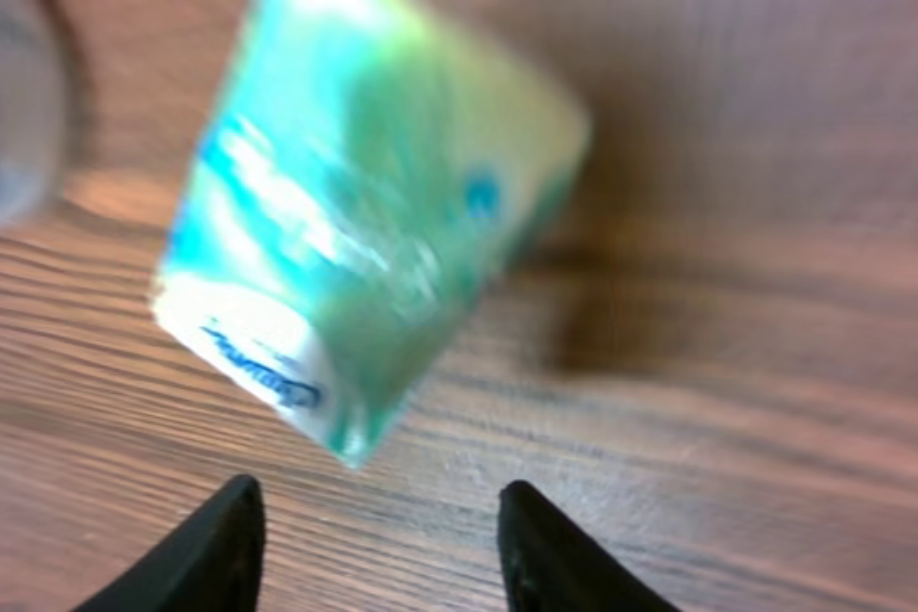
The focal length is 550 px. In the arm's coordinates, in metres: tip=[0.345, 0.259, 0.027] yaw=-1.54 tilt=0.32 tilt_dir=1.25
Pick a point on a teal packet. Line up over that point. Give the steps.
Teal packet: pixel (393, 147)
Spot straight below the gripper: (430, 411)
Gap right in the picture ≈ 0.000 m
Gap up in the picture ≈ 0.059 m
Picture right, in the arm's axes = (cos(yaw), sin(yaw)) = (cos(-1.54), sin(-1.54)) = (0.031, -1.000)
Picture up, in the arm's axes = (-sin(yaw), cos(yaw)) = (1.000, 0.031)
Move = gap right × picture right + gap up × picture up = 0.000 × (0.031, -1.000) + 0.059 × (1.000, 0.031) = (0.059, 0.002) m
Target = tip + move = (0.345, 0.259) + (0.059, 0.002) = (0.404, 0.261) m
Distance to move = √(0.059² + 0.002²) = 0.059 m
Lined up to begin with (within 0.02 m)? 0.059 ≥ 0.02, so no
